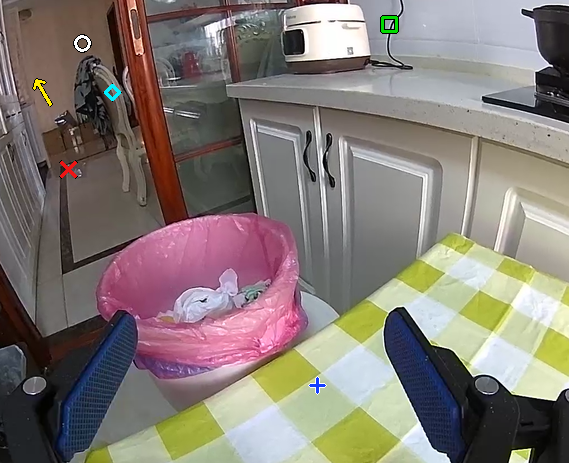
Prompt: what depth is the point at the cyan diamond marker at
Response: 6.2 feet

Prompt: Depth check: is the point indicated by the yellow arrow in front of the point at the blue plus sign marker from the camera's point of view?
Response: No

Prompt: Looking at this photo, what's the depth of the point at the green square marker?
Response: 3.4 feet

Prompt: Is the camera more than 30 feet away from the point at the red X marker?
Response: No

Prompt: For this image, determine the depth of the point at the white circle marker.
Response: 13.2 feet

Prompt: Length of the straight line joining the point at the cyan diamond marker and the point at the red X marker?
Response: 7.8 feet

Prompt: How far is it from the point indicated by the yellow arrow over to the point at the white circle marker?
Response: 3.0 feet

